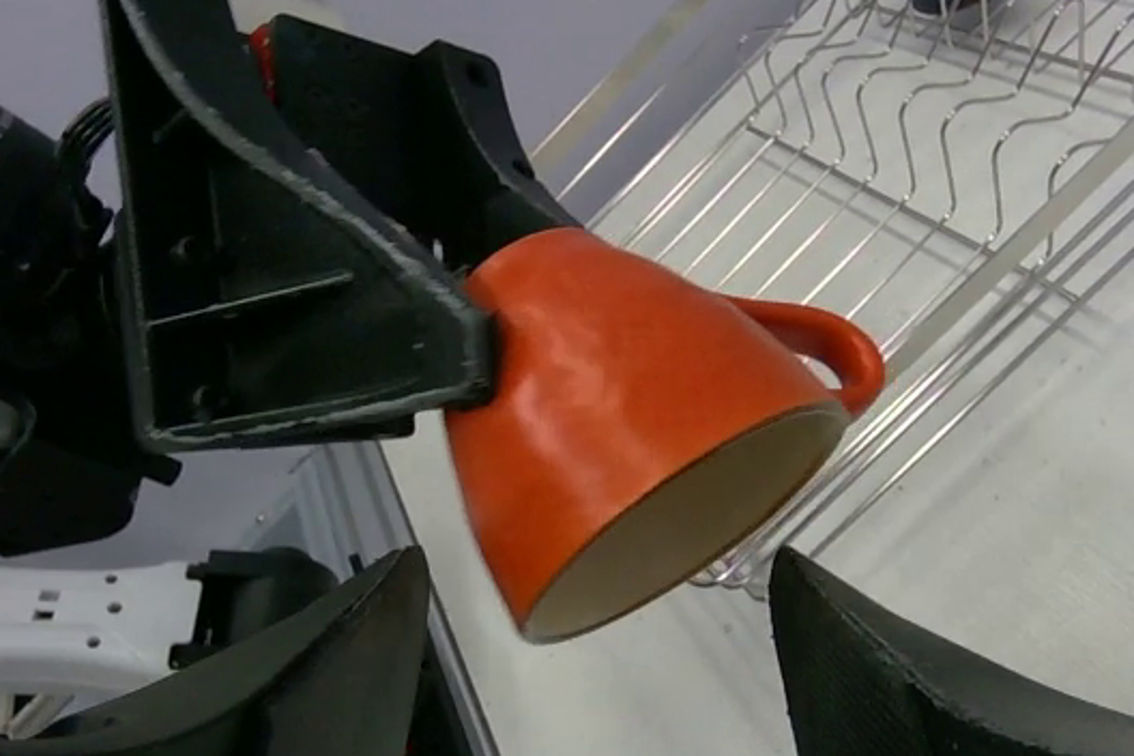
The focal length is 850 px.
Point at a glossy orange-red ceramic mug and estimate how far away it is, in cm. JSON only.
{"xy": [658, 417], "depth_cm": 11.7}
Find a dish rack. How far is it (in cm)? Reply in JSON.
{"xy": [943, 181], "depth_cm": 46.4}
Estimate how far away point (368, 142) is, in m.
0.204
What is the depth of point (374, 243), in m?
0.133
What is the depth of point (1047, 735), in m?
0.068
